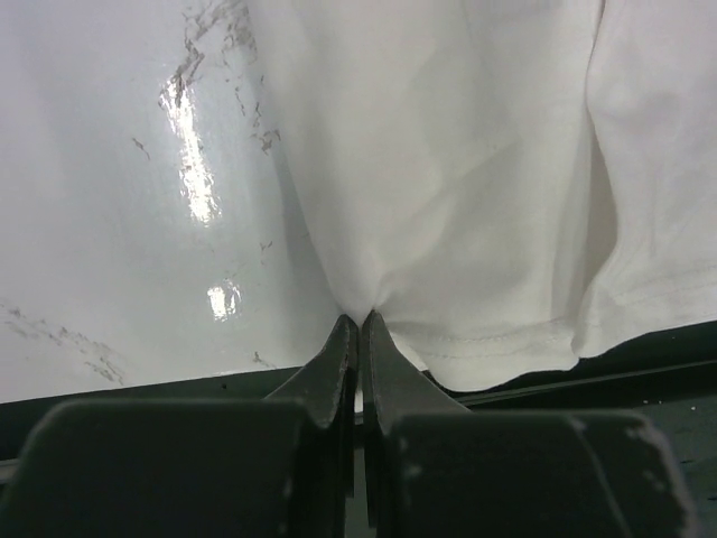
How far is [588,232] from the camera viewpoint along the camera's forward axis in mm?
147

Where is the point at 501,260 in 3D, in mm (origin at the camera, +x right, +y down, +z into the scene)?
(45, -3, 145)

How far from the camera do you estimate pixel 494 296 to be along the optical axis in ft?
0.486

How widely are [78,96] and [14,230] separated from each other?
45mm

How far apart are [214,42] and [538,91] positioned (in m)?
0.094

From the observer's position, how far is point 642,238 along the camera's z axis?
150 mm

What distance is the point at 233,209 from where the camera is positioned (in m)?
0.135

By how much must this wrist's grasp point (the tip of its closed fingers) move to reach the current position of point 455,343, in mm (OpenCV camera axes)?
(33, 7, 3)

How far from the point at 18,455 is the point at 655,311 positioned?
239 mm

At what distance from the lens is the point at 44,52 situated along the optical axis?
113 mm

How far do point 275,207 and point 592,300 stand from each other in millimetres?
114

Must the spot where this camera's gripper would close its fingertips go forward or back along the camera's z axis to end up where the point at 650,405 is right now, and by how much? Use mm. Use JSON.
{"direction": "forward", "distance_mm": 40}

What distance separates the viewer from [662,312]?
16.5 centimetres

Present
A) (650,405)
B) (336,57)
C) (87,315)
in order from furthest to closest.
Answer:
(650,405) → (87,315) → (336,57)

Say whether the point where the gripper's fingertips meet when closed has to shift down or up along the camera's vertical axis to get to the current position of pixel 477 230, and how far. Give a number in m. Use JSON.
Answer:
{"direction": "up", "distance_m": 0.032}

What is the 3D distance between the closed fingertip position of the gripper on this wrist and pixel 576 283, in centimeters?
7.7

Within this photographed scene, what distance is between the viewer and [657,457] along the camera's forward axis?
0.031 m

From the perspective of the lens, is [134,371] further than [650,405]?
No

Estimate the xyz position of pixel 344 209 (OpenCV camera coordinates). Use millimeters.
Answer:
(-6, -19, 134)

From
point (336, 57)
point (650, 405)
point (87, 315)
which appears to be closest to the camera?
point (336, 57)

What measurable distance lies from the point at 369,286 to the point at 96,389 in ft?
0.331

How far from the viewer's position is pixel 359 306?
0.472ft

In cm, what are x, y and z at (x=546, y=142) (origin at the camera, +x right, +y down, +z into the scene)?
(5.6, -4.0, 13.5)

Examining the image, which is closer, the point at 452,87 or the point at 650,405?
the point at 452,87

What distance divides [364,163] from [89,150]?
7.8 centimetres

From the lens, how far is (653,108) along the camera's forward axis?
0.450ft
